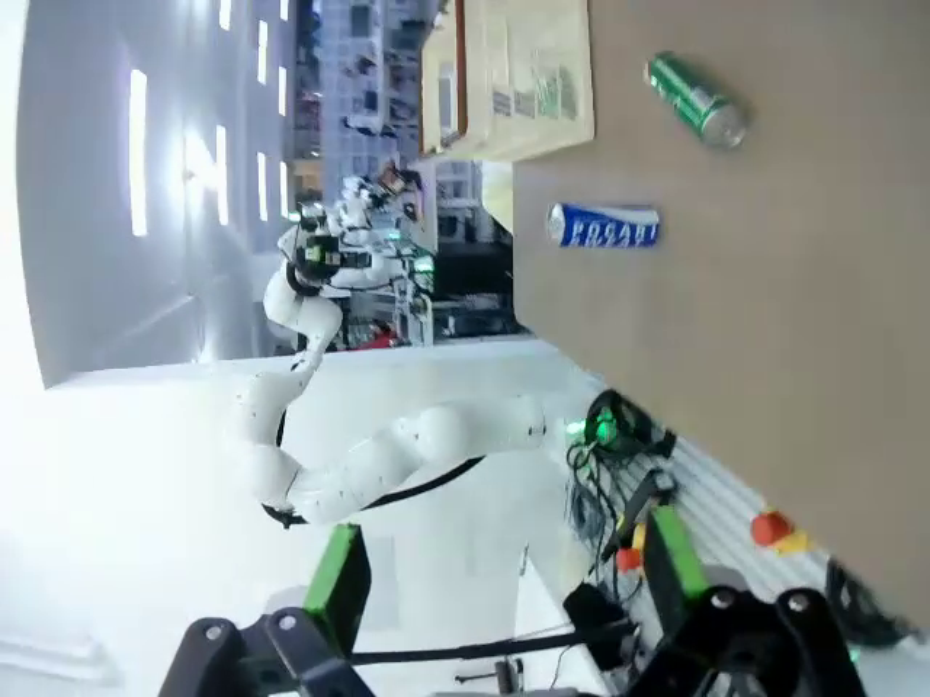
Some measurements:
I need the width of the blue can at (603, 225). 4.7 cm.
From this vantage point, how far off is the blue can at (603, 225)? 57.6 cm.
